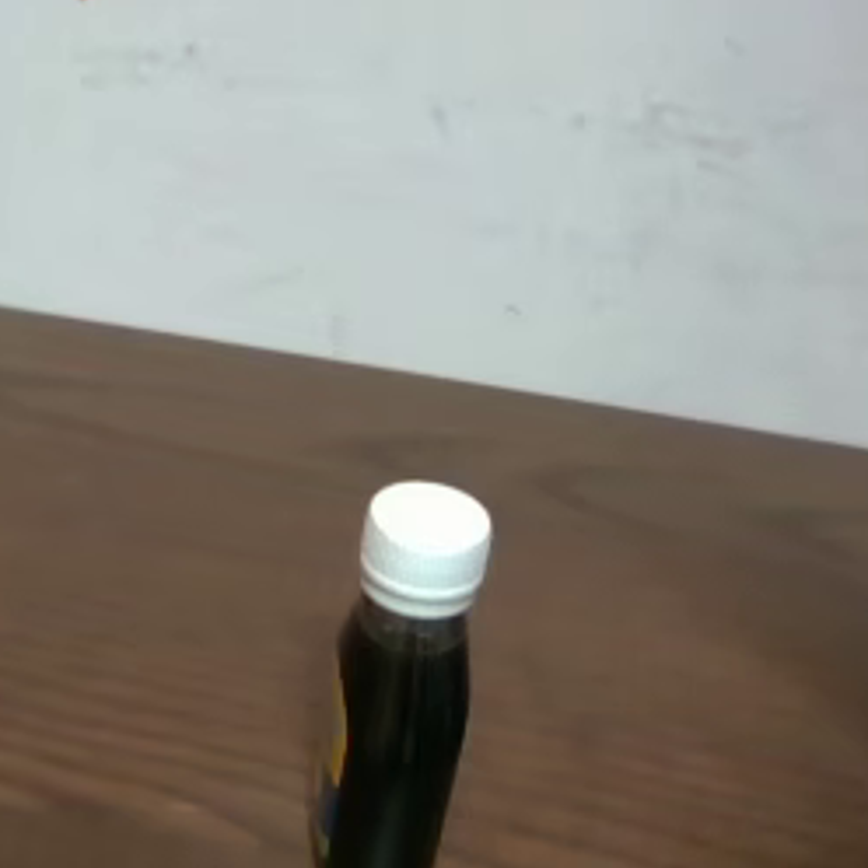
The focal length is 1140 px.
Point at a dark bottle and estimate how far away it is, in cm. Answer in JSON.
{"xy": [425, 537], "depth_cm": 25.9}
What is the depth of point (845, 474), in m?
0.587
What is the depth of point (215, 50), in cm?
54.5
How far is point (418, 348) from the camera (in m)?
0.613
